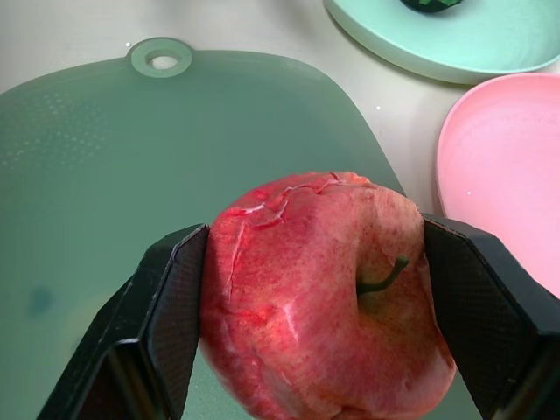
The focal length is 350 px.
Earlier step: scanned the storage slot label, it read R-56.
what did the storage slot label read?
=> R-56
What distance separates the point at (211, 276) from the apple @ (323, 293) (centimeters)? Roughly is fine.
=> It's about 3cm.
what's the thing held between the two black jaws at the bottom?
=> A red apple.
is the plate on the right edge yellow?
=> No, it's pink.
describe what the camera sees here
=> A gripper with black jaws holds a wrinkled red apple over a green cutting board, with a pink dish and a mint green dish nearby on a white surface.
